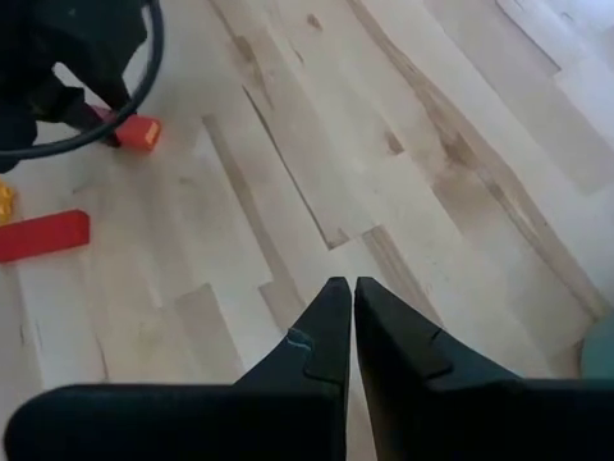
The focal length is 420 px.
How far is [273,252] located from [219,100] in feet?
0.479

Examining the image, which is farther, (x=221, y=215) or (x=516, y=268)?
(x=221, y=215)

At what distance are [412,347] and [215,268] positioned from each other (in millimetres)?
254

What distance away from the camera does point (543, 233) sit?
28.3cm

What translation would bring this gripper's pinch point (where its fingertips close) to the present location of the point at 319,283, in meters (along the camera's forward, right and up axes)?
(0.184, -0.005, -0.019)

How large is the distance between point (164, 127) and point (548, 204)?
307 mm

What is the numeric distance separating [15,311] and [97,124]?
0.153m

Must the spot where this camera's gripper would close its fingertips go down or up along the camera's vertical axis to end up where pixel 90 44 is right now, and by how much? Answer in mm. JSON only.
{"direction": "up", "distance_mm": 124}

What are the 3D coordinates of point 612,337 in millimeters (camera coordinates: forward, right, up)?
(214, 162, -57)

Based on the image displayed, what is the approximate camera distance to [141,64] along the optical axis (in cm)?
38.0

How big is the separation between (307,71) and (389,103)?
77 millimetres

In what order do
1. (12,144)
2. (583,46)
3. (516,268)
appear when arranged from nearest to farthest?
(12,144)
(516,268)
(583,46)

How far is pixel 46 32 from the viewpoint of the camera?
0.237m

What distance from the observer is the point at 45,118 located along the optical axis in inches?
10.75

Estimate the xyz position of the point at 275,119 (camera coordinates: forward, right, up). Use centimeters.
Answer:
(34.3, -2.5, 9.1)

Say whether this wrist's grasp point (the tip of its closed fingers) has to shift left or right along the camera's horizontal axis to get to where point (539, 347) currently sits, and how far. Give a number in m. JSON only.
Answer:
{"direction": "right", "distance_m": 0.134}

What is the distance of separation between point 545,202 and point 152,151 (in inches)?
12.07

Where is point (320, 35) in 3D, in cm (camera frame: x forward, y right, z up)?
(36.7, 1.2, 17.3)

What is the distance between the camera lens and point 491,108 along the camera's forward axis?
321mm

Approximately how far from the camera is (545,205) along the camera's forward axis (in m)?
0.290

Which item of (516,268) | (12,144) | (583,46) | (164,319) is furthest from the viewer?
(583,46)

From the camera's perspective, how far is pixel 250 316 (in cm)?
29.2

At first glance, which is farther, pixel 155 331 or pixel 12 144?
pixel 155 331

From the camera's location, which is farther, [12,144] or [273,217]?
[273,217]

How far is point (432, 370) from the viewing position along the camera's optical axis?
0.060 m

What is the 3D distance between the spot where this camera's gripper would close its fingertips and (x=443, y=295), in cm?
18.9

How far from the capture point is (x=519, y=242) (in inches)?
11.17
